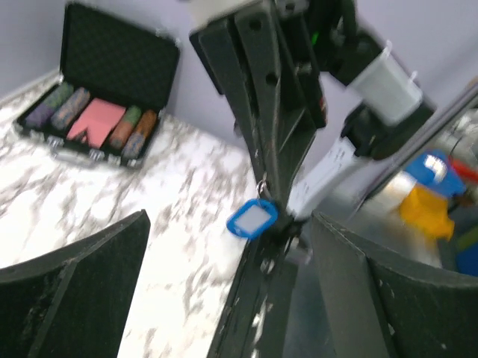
1. How wide does the blue tag @ (258, 214) measure (inches)? No need to be exact. Number only.
1
2. Range to the blue tag @ (258, 214) (inches)? No need to be exact. Number only.
7
3. please estimate depth for the black case
[inches] No need to be exact. Number only.
32
